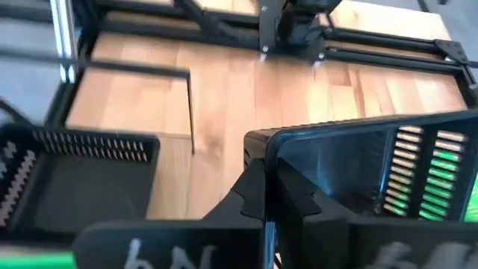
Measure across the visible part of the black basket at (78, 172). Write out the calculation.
Physical size ≈ 11.1 cm
Edges: (71, 238), (80, 130)
Size in pixels = √((80 - 71)² + (238 - 130)²) = 108 px
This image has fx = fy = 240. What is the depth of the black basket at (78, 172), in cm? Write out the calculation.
Depth = focal length · physical size / size in pixels = 240 · 11.1 / 108 = 24.7 cm
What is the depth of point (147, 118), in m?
0.362
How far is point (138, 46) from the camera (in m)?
0.420
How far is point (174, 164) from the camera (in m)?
0.297
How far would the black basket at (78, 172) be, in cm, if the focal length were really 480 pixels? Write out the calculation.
Depth = focal length · physical size / size in pixels = 480 · 11.1 / 108 = 49.3 cm
